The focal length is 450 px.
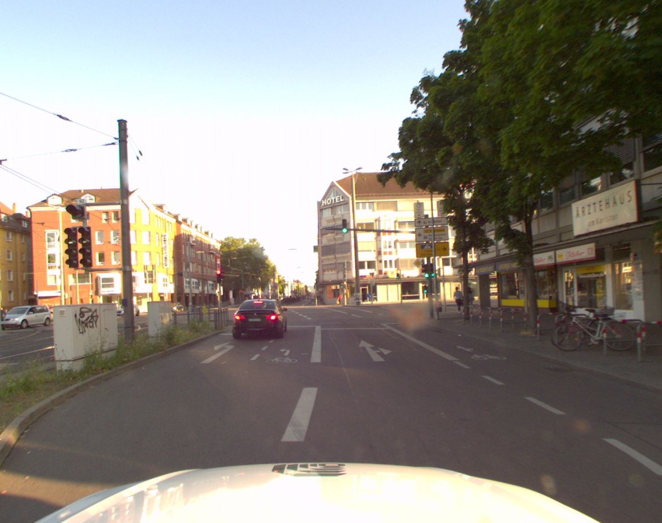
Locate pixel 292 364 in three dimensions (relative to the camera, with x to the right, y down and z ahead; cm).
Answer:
(-91, 237, 1017)

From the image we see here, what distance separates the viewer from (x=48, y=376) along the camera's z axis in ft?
27.5

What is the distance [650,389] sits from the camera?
7.26 m

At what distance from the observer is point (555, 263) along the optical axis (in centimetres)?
2032

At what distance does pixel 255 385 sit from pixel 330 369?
2.17 m

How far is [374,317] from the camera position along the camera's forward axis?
94.8 ft

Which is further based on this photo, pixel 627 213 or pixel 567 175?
pixel 627 213

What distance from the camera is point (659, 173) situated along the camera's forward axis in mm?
15472

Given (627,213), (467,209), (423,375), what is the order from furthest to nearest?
1. (467,209)
2. (627,213)
3. (423,375)

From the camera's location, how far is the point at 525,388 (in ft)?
24.4

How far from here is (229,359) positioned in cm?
1125

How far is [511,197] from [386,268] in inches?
2309

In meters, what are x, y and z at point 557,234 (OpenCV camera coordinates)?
(10.59, -1.21, 21.94)

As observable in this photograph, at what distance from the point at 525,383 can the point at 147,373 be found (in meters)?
7.37

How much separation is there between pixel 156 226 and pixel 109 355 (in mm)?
69649

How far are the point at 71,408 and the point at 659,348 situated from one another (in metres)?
12.8

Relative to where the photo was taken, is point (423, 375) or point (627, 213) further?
point (627, 213)

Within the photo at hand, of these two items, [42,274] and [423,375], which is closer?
[423,375]

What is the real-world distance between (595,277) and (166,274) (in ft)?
229

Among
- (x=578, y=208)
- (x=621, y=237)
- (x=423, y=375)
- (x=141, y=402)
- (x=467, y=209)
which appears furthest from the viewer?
(x=467, y=209)

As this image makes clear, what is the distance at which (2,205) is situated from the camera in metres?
75.7

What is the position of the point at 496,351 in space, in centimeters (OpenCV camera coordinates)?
(448, 245, 1236)

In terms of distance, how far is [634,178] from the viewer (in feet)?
55.1
